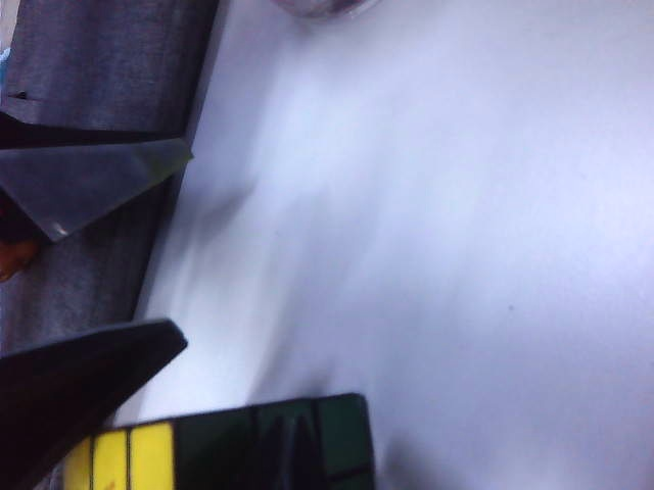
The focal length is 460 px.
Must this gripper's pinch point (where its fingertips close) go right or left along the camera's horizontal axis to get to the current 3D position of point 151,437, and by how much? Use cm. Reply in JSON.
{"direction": "left", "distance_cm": 3.1}

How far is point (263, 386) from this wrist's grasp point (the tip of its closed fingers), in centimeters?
7.2

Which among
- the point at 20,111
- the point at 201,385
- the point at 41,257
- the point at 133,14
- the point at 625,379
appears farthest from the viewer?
the point at 20,111

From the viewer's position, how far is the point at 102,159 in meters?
0.160

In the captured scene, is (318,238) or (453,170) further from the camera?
(318,238)

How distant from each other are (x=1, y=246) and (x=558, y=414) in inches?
10.72

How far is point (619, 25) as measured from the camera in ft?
0.345

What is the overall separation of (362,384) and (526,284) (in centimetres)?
5.6

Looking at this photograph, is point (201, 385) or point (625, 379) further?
point (201, 385)

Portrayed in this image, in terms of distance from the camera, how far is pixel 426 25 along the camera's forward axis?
141 millimetres

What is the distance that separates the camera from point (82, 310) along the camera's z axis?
0.729 ft

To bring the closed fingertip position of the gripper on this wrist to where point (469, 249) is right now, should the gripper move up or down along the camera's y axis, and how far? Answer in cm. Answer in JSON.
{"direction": "up", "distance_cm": 3.6}

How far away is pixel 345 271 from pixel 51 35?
302 millimetres

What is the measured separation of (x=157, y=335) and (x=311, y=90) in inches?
4.09

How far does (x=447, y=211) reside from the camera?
0.127 meters

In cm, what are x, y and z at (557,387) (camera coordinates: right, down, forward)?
(4.9, 3.2, 10.3)

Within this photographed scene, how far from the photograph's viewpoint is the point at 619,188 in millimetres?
100

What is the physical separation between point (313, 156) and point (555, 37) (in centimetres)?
8.2

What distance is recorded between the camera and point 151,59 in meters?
0.213

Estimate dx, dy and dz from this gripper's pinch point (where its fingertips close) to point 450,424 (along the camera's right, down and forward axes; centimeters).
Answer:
(3.8, 0.8, 2.2)

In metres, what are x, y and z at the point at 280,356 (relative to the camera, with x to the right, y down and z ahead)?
(-0.018, 0.039, 0.161)

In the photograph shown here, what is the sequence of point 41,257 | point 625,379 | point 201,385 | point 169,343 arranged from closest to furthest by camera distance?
1. point 625,379
2. point 169,343
3. point 201,385
4. point 41,257

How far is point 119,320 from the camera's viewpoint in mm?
220

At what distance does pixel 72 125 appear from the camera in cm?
26.7

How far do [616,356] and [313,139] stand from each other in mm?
114

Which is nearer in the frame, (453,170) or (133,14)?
(453,170)

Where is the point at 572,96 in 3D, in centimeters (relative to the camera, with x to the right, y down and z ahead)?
(5.6, -3.5, 11.0)
